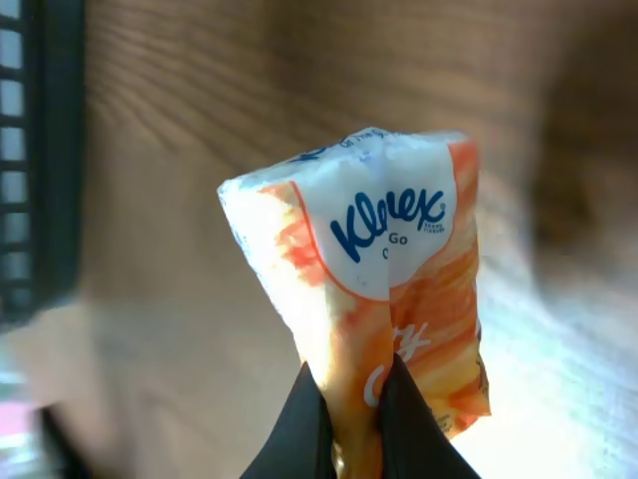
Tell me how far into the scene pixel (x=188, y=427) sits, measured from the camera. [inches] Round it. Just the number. 13
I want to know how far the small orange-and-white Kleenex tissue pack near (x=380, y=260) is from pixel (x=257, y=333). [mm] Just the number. 184
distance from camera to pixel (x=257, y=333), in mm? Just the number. 249
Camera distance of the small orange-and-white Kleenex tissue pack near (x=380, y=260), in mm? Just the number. 78
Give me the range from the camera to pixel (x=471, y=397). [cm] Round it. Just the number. 11
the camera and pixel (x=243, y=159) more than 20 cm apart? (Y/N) Y.
